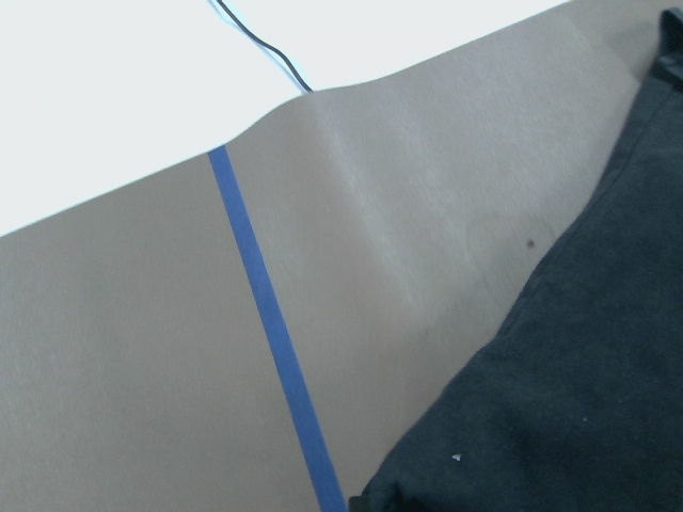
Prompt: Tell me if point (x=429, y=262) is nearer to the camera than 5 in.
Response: no

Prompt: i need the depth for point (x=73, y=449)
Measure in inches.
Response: 8

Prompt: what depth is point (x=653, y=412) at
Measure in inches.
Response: 7

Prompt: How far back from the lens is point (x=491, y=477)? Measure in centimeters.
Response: 17

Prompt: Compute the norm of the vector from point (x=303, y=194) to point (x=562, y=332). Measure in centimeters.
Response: 13

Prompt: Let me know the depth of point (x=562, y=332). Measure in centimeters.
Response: 20

